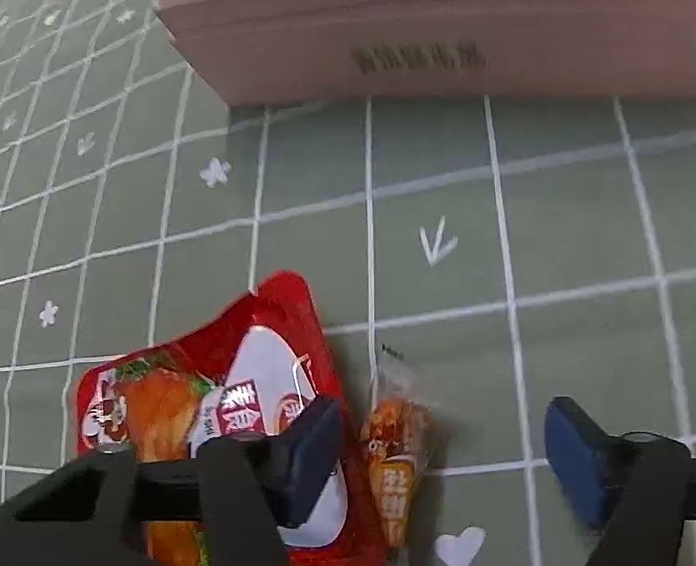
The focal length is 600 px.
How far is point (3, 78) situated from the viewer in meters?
0.40

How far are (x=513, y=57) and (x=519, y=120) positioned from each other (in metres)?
0.03

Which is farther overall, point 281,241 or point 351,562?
point 281,241

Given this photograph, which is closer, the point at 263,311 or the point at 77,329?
the point at 263,311

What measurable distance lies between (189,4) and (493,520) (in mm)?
205

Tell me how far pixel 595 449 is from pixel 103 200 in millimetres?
262

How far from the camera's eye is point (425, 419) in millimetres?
183

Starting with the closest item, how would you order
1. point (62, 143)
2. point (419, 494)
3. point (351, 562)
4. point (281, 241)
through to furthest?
point (351, 562)
point (419, 494)
point (281, 241)
point (62, 143)

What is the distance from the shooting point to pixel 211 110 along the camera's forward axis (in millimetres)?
275

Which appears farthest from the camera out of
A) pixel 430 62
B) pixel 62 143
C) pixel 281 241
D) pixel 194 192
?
pixel 62 143

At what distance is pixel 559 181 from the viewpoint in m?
0.19

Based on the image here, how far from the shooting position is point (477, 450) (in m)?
0.17

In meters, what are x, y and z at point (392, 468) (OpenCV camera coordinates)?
(0.012, 0.053, 0.167)

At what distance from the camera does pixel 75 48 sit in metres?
0.36

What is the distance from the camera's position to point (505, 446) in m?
0.17

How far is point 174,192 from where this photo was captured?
264mm

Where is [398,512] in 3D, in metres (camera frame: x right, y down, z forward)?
(0.013, 0.066, 0.164)

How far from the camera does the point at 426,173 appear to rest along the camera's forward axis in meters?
0.22

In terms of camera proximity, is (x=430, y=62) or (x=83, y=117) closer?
(x=430, y=62)

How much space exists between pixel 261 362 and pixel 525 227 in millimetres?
96

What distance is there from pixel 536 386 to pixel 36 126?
0.34 meters

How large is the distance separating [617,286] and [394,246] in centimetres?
7.7

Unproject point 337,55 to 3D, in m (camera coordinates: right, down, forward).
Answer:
(-0.006, -0.084, 0.214)
